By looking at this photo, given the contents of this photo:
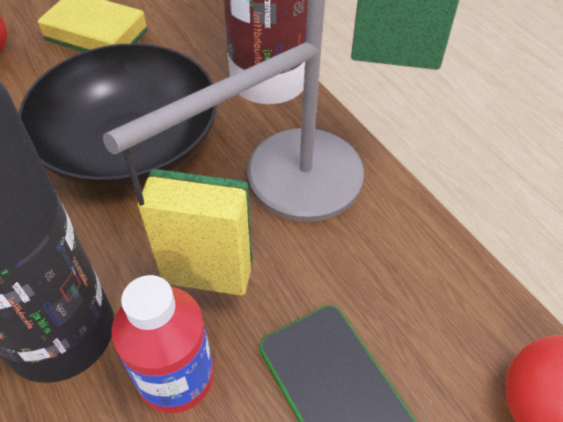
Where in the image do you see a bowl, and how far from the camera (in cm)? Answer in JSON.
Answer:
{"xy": [108, 103], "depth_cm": 61.9}

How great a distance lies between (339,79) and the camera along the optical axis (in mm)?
2047

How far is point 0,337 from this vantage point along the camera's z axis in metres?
0.378

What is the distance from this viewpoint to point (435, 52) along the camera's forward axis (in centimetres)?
43.2

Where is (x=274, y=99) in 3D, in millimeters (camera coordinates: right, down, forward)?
(-8, -120, 627)

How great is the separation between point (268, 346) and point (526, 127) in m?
1.716

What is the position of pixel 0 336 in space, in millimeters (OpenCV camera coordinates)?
(-183, 81, 377)

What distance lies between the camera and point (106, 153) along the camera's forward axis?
0.581 meters

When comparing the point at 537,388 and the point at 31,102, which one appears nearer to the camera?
the point at 537,388

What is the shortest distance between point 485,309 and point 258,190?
22.4 centimetres

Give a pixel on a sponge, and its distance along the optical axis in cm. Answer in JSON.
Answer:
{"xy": [91, 24], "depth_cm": 66.8}

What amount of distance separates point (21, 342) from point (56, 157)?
22.4cm

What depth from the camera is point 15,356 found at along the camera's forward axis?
404 mm

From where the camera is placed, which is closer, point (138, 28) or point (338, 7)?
point (138, 28)

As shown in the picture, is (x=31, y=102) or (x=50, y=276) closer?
(x=50, y=276)

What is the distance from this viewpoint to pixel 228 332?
470 millimetres

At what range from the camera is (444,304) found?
0.487m

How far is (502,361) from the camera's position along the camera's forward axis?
0.457 meters

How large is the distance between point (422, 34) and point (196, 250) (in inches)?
8.85

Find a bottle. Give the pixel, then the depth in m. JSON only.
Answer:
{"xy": [164, 345], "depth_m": 0.357}
